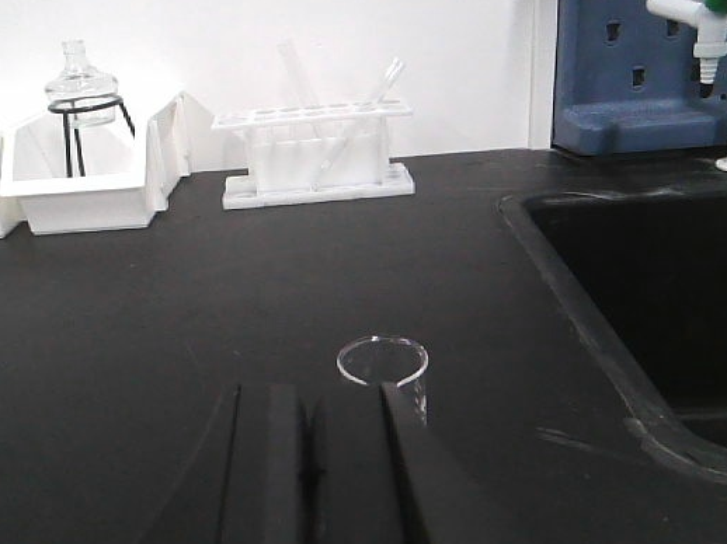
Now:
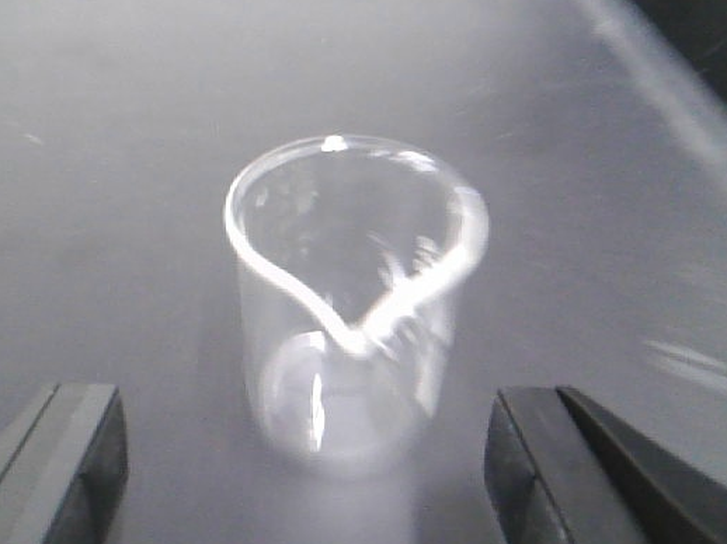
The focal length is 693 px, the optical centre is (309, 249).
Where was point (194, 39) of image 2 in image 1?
[306, 298]
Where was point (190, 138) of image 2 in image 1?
[308, 345]
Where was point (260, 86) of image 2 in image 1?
[341, 319]
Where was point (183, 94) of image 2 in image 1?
[303, 325]
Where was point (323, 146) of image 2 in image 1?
[372, 339]
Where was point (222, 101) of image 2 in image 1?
[323, 327]
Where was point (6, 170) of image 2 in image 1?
[226, 363]
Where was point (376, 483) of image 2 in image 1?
hidden
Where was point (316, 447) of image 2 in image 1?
hidden
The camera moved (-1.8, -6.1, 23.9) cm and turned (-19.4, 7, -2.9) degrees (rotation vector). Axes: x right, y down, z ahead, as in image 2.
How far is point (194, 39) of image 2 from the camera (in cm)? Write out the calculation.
Same point in image 1: (306, 298)
Lens distortion: small
With the camera's turn undone = (306, 298) rotated by (19.4, -7, 2.9) degrees = (222, 55)
Disparity in x = 222 - 194 = 28 px
Pixels from centre = 222 - 309 = -87 px
Depth = (focal length * move right - pixels from centre * move ahead) / disparity = (693 * (-1.8) - (-87) * 23.9) / 28 = (-1247.4 - (-2079.3)) / 28 = 831.9 / 28 = 29.7 cm
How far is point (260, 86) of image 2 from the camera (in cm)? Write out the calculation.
Same point in image 1: (341, 319)
Lens distortion: small
With the camera's turn undone = (341, 319) rotated by (19.4, -7, 2.9) degrees = (258, 80)
Disparity in y = 80 - 86 = -6 px, too small to triangulate
Depth by eye ≈ 25.6 cm
